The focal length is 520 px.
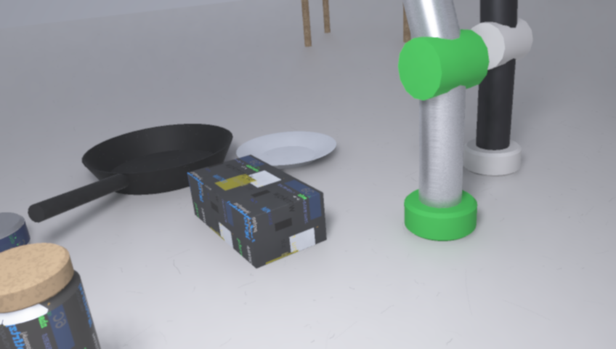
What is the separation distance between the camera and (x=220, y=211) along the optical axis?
1.985 feet

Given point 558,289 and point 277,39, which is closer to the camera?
point 558,289

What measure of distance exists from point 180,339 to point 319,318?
0.415ft

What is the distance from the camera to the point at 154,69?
1.80 metres

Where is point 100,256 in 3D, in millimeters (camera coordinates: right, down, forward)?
(-246, 97, 612)

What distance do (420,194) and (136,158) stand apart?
1.780 ft

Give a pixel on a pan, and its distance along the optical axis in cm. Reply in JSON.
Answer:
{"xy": [142, 158], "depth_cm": 91.9}

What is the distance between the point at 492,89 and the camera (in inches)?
27.66

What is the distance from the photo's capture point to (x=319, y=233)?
1.953 ft

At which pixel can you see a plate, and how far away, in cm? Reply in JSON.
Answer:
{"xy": [288, 148], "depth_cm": 90.4}

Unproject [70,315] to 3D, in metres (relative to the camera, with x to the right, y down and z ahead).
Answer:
(-0.140, 0.083, 0.306)

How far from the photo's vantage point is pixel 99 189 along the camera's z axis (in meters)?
0.68

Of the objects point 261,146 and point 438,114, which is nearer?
point 438,114

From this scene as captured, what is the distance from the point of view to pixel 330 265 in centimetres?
55.4

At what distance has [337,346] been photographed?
43.7 centimetres

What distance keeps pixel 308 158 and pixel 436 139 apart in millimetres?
329

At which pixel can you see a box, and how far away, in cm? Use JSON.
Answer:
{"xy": [258, 209], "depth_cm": 55.4}

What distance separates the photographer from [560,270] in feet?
1.69

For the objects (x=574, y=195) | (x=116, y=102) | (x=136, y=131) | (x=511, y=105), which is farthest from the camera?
(x=116, y=102)

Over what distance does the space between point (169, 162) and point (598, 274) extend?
656mm
